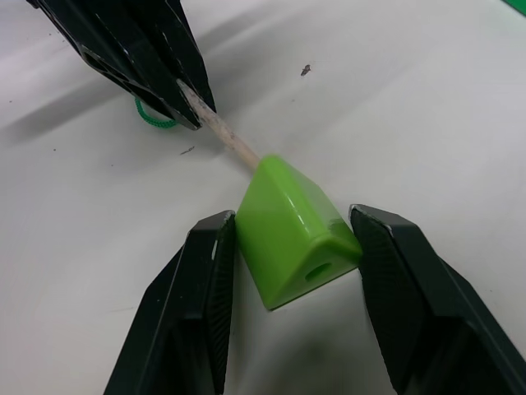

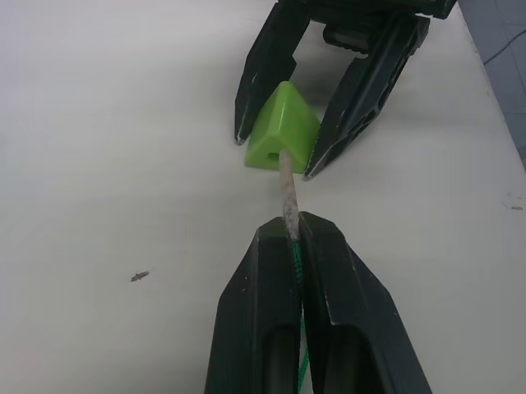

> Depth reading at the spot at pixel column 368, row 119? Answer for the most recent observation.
Roughly 13.3 centimeters.
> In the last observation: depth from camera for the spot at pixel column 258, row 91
Roughly 15.2 centimeters.
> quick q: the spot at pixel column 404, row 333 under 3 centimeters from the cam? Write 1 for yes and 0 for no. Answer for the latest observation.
0
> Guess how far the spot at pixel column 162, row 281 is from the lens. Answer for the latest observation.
Roughly 13.0 centimeters.
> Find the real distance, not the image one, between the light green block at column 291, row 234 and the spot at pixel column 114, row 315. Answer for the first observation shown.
Roughly 6.0 centimeters.
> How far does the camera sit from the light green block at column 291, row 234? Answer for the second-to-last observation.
Roughly 7.6 centimeters.
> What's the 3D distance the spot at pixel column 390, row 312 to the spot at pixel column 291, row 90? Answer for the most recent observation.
Roughly 10.8 centimeters.
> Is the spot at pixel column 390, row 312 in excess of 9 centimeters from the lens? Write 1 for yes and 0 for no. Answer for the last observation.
0
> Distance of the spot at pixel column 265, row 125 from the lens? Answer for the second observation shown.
Roughly 14.1 centimeters.
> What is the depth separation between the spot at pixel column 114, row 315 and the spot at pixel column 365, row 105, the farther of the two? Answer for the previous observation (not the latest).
Roughly 3.3 centimeters.
